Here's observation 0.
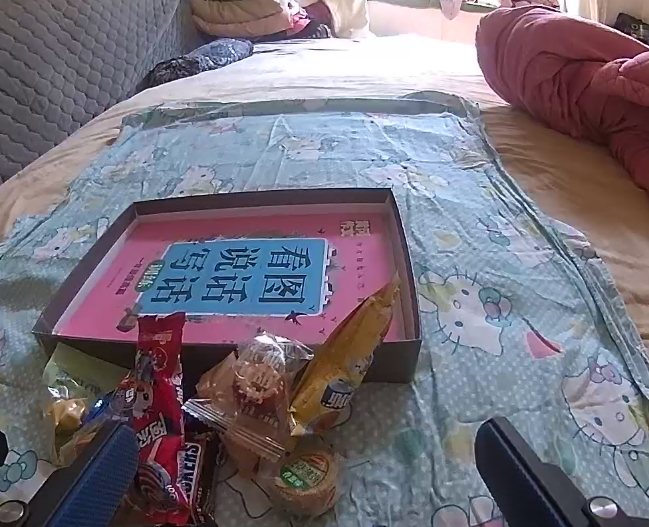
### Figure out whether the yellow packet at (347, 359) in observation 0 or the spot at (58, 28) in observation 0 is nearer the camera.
The yellow packet at (347, 359) in observation 0 is the nearer one.

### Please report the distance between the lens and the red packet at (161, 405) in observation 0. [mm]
Looks like 194 mm.

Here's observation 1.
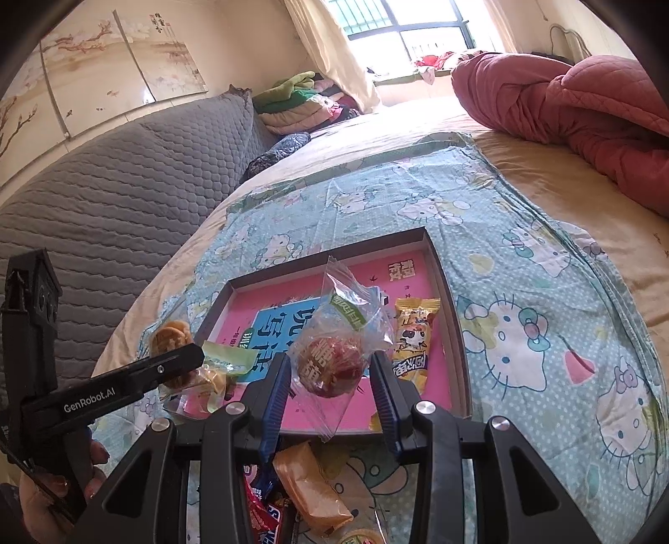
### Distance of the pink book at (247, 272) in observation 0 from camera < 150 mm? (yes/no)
No.

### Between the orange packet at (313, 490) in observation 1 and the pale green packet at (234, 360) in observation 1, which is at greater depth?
The pale green packet, it's more distant.

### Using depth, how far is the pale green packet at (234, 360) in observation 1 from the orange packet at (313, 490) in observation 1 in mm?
Somewhere around 178 mm.

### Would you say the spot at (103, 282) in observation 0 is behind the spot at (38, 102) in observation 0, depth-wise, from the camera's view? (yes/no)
No.

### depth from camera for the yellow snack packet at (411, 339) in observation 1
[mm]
Roughly 183 mm.

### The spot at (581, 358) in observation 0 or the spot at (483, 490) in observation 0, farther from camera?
The spot at (581, 358) in observation 0 is more distant.

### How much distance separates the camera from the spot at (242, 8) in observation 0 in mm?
That's 1632 mm.

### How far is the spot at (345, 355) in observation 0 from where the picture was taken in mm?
223 mm, roughly.

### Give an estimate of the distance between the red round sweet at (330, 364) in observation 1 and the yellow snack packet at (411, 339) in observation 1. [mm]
Straight line: 91 mm.

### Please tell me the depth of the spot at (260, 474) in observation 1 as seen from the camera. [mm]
It's 154 mm away.

